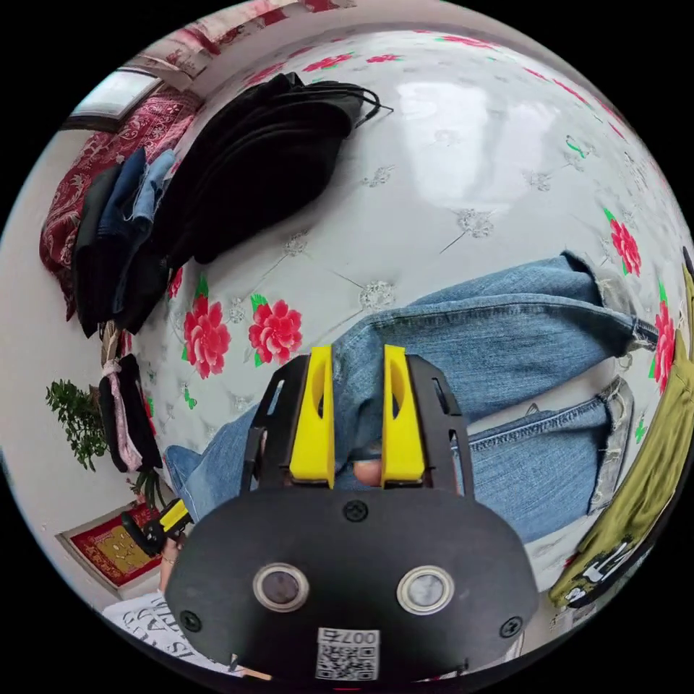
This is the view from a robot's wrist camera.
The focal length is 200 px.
Input: is the surface at [243, 235] closer than 0.4 m to the camera
Yes or no?
Output: Yes.
Input: is the surface at [448, 499] closer than 0.1 m to the camera
Yes or no?
Output: Yes.
Input: is the surface at [231, 249] closer than 0.08 m to the camera
Yes or no?
Output: No.
Input: is the surface at [296, 210] closer than 0.1 m to the camera
Yes or no?
Output: No.
Input: is the surface at [305, 525] closer than 0.1 m to the camera
Yes or no?
Output: Yes.
Input: is the surface at [374, 518] closer than 0.03 m to the camera
Yes or no?
Output: No.
Input: 0.08 m — is the surface at [312, 519] closer than that to the camera? Yes or no?
Output: Yes.
Input: I'd like to know the distance between the surface at [231, 249] and the surface at [305, 525]. A rough figure will do.
Output: About 0.27 m.
